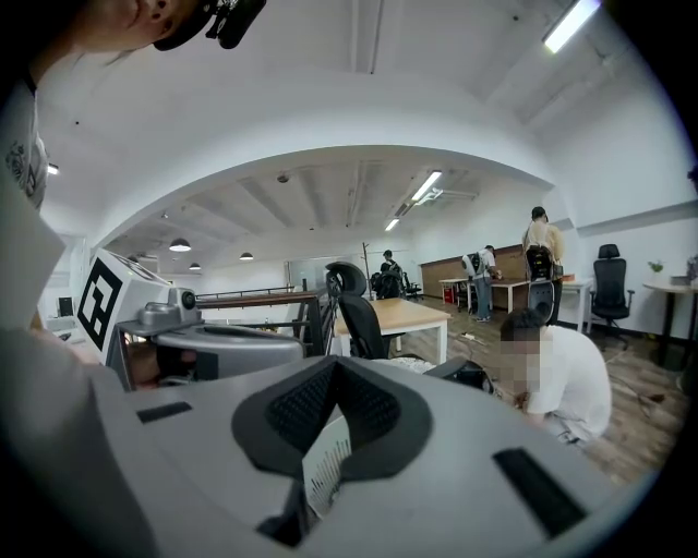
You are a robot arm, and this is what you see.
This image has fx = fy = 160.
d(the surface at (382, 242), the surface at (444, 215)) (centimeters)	204.3
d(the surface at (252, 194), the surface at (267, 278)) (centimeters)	270.6
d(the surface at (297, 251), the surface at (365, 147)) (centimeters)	441.5
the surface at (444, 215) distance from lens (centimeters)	409.5
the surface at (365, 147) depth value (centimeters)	107.8
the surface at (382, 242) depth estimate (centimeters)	514.5
